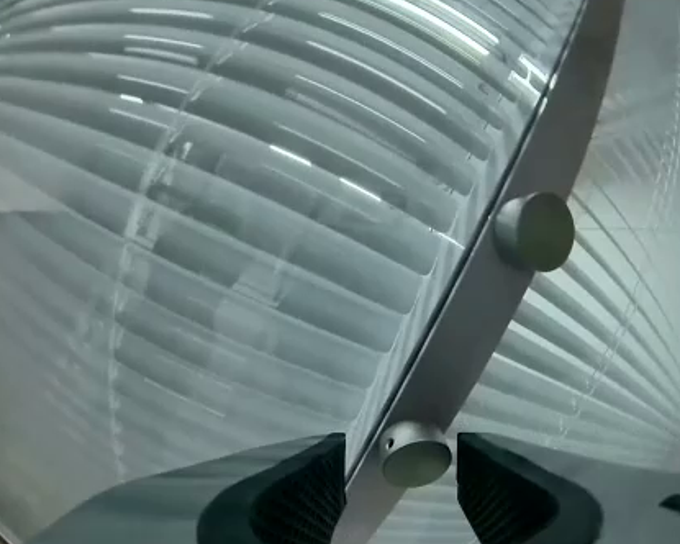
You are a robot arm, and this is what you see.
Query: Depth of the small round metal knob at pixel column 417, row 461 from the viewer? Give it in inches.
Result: Around 3.0 inches.
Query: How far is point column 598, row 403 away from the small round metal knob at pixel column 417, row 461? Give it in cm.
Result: Around 23.7 centimeters.
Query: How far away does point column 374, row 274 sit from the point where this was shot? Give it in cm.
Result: Around 12.1 centimeters.
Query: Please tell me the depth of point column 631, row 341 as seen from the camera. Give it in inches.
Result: Around 5.1 inches.
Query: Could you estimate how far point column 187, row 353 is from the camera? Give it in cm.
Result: Around 12.3 centimeters.
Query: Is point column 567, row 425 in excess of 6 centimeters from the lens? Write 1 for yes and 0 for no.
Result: 1
